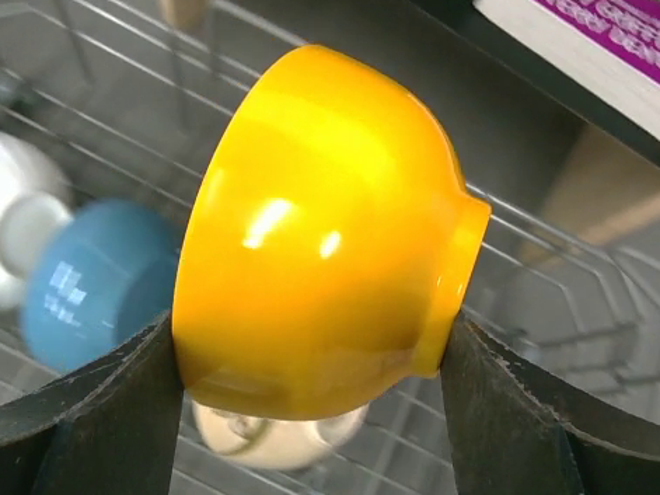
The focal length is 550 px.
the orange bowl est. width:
6 cm
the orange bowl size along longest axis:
9 cm
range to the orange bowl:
12 cm
